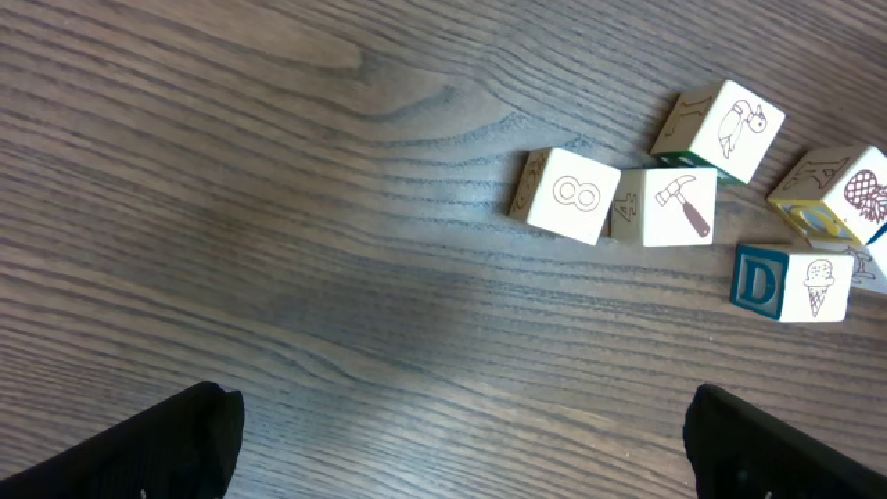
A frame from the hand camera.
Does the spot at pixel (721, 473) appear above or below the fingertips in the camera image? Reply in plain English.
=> In the camera image, the spot at pixel (721, 473) is below the fingertips.
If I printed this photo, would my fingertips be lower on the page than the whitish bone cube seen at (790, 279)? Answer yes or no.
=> Yes.
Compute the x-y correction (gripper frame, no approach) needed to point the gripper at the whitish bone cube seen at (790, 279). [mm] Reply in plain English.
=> To line the gripper up with the whitish bone cube seen at (790, 279) in its own frame, it should move 146 mm right and 21 mm down.
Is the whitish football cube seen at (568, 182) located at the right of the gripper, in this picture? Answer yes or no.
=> Yes
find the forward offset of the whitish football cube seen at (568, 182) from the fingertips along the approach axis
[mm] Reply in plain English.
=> The gripper's remaining advance to be level with the whitish football cube seen at (568, 182) is 94 mm.
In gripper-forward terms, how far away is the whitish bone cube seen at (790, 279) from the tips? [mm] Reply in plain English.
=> The fingertips would draw level with the whitish bone cube seen at (790, 279) after a forward move of 93 mm.
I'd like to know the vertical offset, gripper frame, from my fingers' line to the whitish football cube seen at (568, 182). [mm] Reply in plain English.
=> The TCP, moving up or down in the tool frame to center on the whitish football cube seen at (568, 182), needs to go 20 mm up.
